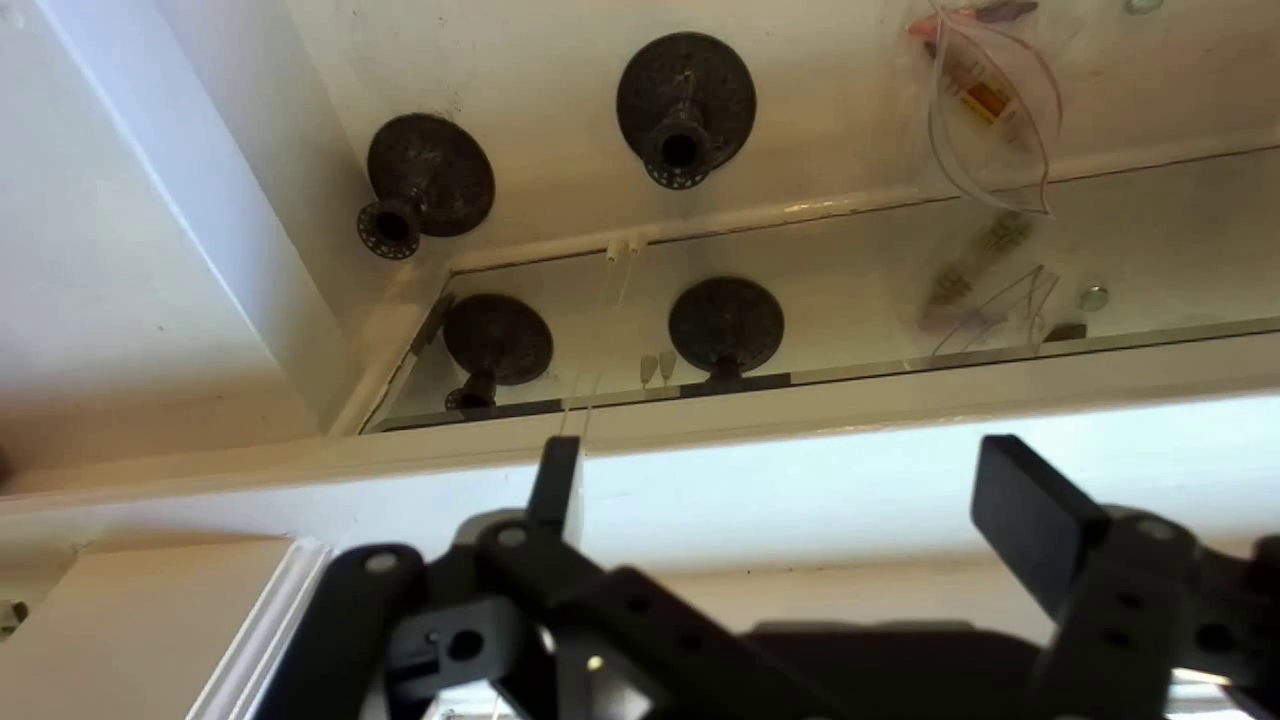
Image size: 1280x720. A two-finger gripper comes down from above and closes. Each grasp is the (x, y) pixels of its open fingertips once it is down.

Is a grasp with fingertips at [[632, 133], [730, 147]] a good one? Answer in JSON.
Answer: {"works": true}

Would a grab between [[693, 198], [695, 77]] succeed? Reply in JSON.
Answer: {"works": false, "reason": "blocked"}

